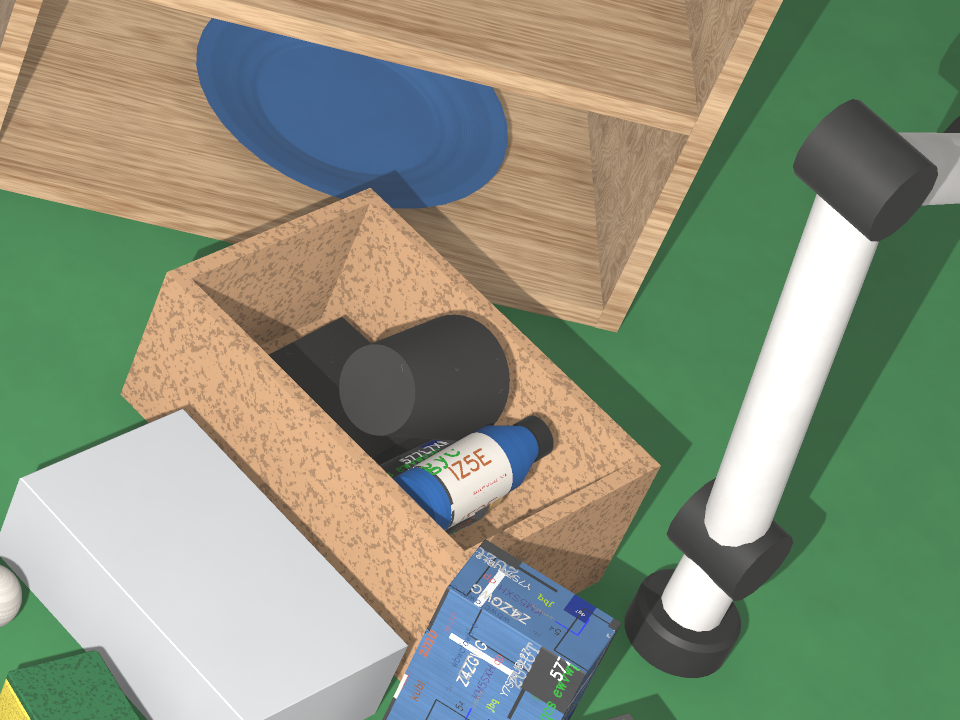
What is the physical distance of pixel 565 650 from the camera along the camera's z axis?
7.449ft

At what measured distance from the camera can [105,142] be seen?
2.706 metres

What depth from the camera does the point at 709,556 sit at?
246.7 centimetres

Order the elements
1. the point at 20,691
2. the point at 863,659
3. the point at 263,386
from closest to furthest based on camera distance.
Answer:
the point at 20,691, the point at 263,386, the point at 863,659

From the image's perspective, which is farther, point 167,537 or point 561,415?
point 561,415

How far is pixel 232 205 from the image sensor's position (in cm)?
270.3

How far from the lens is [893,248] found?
2.965 metres

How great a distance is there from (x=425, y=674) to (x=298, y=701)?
83mm

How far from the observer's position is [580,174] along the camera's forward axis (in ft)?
9.408

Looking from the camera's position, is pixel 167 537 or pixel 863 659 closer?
pixel 167 537

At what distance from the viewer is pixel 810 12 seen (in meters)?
3.165

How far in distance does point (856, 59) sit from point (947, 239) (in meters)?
0.220

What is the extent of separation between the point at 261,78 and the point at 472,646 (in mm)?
675

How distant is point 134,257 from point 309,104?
23.2cm

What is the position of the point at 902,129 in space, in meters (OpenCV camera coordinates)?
(0.356, -0.194, 3.087)

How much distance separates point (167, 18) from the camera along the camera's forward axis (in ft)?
9.299

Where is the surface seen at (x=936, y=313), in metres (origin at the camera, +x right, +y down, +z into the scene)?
(0.364, -0.037, 2.923)

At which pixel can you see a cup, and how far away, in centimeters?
(427, 381), 243.5 centimeters
